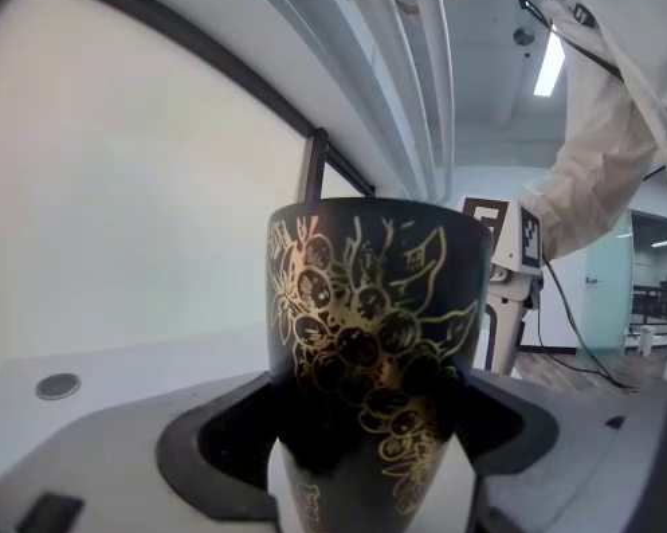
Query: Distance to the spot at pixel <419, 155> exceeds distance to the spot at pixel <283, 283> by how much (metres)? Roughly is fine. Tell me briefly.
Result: Something like 1.76 m.
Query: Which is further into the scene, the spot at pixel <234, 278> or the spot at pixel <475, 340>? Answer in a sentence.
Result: My answer is the spot at pixel <234, 278>.
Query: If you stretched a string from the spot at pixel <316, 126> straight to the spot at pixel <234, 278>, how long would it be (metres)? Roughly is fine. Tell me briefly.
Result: Approximately 1.14 m.
